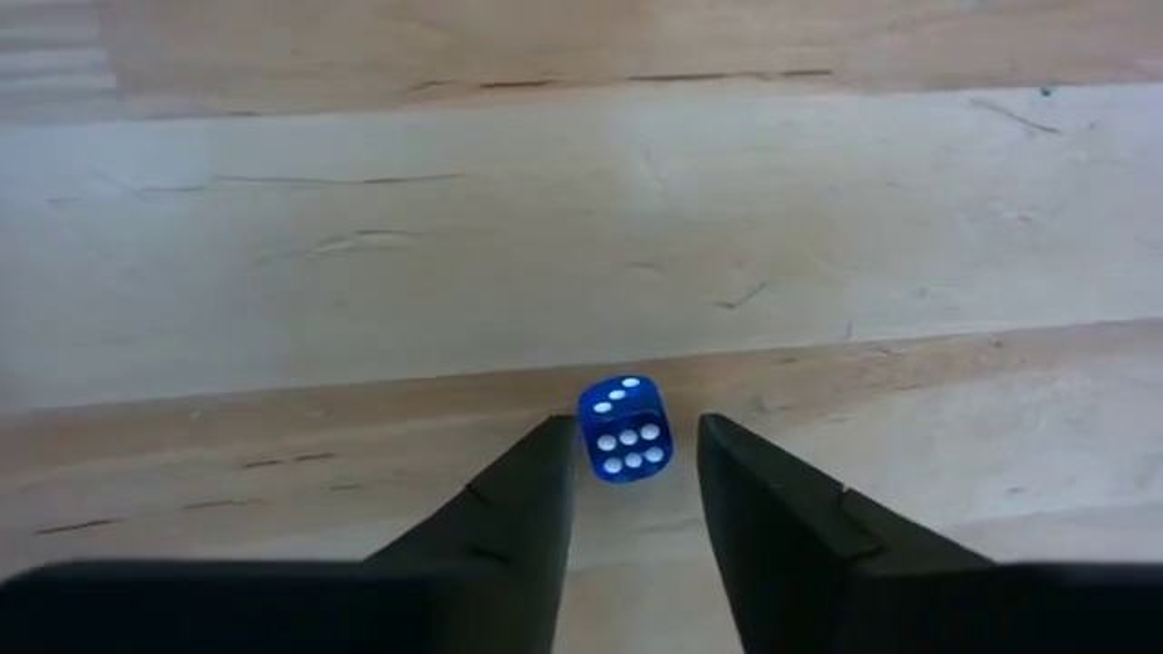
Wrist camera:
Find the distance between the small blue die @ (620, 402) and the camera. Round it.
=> 0.10 m
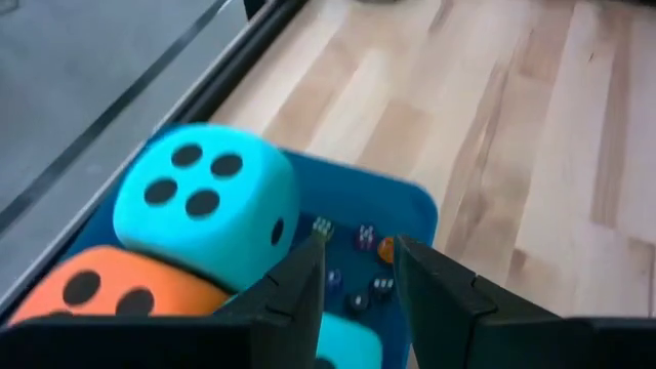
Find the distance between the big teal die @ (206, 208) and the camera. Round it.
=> 0.16 m
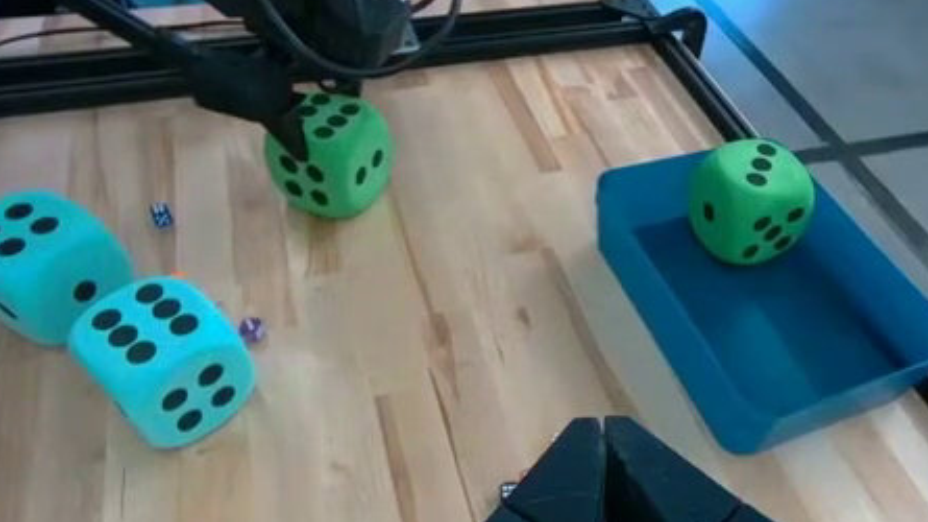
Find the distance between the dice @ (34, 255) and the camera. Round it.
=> 0.45 m
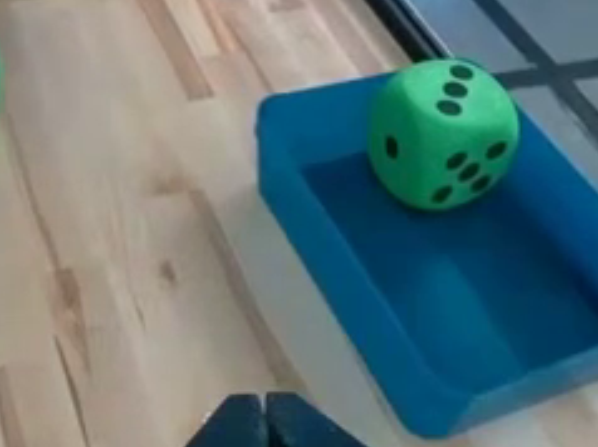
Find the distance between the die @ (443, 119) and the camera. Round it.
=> 0.54 m
